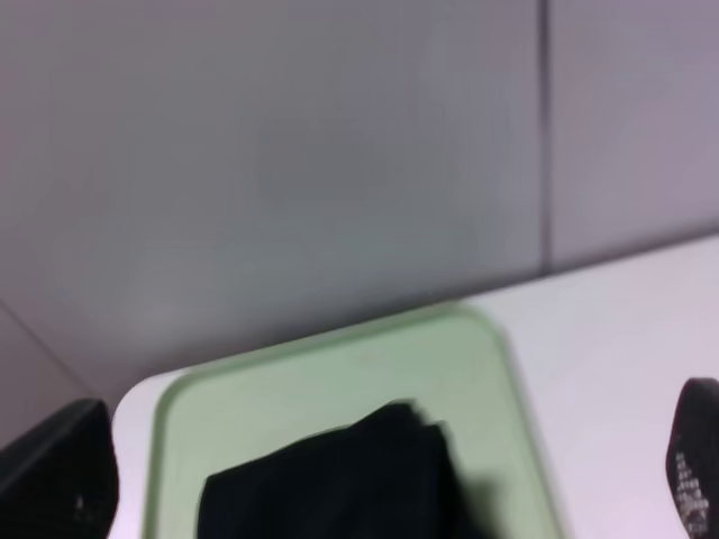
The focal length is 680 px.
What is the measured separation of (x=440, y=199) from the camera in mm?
445

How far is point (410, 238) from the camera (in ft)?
1.54

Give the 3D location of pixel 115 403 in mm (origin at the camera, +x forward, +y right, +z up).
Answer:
(571, -202, -115)

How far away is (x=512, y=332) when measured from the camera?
1.573 feet

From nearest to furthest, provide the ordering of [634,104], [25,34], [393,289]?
[25,34] → [634,104] → [393,289]

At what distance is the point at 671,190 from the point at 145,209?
343 millimetres

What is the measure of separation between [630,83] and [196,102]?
24.7cm

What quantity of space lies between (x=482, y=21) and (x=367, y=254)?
177 millimetres

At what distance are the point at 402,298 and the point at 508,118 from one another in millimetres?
166

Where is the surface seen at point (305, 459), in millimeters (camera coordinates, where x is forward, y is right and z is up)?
(389, -30, -110)

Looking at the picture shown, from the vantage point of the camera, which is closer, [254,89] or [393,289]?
[254,89]

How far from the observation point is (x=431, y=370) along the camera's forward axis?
1.568ft

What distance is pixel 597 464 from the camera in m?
0.41

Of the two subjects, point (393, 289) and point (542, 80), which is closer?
point (542, 80)

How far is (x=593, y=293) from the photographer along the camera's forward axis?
483mm

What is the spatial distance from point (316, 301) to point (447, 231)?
0.11m

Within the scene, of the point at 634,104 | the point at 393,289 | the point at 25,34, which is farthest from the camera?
the point at 393,289

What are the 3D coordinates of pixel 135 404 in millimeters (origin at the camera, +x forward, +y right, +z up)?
(530, -172, -107)

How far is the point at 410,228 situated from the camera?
18.18 inches

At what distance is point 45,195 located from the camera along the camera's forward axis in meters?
0.40

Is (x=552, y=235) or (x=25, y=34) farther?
(x=552, y=235)

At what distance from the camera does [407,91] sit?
38.5 cm

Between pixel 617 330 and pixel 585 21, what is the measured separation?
205 mm
